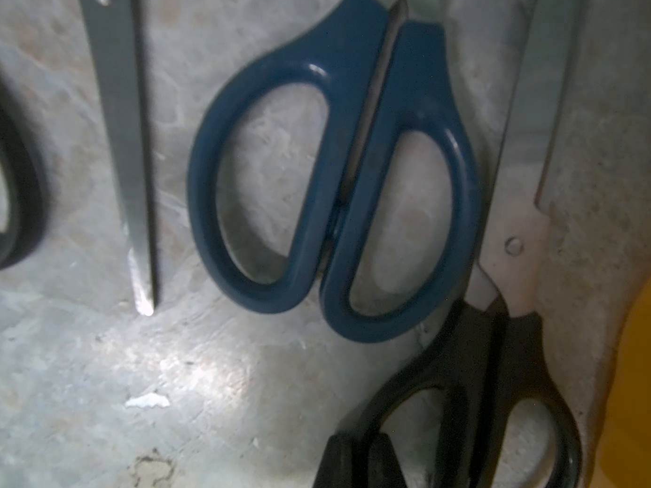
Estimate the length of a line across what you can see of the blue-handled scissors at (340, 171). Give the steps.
Real size ~ 6.8 cm
Edges: (188, 202), (470, 145)
Size in the image = sqrt((470 - 188)**2 + (202 - 145)**2) = 288 px
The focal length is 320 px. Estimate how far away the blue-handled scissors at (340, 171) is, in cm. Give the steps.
Distance from the camera = focal length * real size / size in the image = 320 * 6.8 / 288 = 7.6 cm
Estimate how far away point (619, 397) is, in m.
0.089
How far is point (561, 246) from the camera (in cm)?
9.4
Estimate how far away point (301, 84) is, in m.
0.078
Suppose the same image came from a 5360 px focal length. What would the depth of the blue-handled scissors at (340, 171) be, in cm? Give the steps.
Distance from the camera = focal length * real size / size in the image = 5360 * 6.8 / 288 = 126.6 cm
